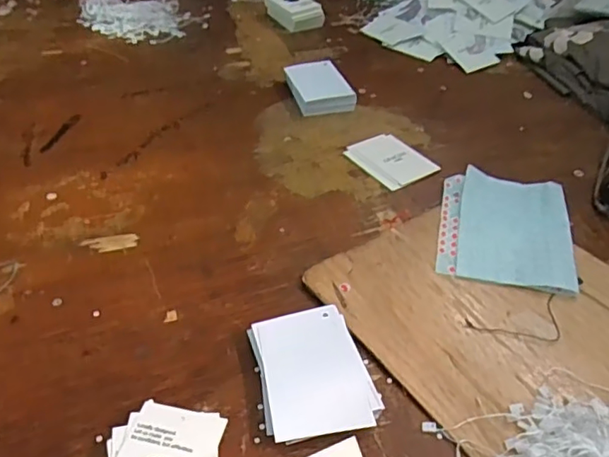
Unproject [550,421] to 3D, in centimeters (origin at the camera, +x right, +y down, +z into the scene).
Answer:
(17.3, 13.6, 39.0)

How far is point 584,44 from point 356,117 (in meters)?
0.374

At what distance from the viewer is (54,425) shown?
0.400 metres

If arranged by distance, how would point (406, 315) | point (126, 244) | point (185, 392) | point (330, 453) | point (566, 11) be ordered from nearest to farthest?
point (330, 453), point (185, 392), point (406, 315), point (126, 244), point (566, 11)

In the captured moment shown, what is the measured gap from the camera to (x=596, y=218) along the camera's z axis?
579 millimetres

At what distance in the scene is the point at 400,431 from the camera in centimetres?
39.9

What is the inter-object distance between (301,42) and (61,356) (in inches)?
25.26

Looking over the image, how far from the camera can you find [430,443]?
0.392 meters

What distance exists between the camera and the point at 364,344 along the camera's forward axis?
0.451 metres

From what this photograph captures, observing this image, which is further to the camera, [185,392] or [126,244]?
[126,244]

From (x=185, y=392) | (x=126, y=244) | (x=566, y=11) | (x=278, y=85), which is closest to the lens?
(x=185, y=392)

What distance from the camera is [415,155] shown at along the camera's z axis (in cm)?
65.6

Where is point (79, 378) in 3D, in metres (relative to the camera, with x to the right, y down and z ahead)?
(-0.175, 0.116, 0.432)

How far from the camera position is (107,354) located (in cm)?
44.8

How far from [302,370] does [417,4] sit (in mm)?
751

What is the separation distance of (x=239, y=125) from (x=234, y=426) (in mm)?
414

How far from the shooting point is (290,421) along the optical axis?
381 mm

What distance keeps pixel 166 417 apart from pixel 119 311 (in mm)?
135

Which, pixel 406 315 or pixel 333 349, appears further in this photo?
pixel 406 315

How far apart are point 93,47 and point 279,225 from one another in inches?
20.23

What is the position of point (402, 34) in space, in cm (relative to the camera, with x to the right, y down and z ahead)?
(15.9, -31.5, 90.0)

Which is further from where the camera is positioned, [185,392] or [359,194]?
[359,194]

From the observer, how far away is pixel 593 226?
0.568 meters
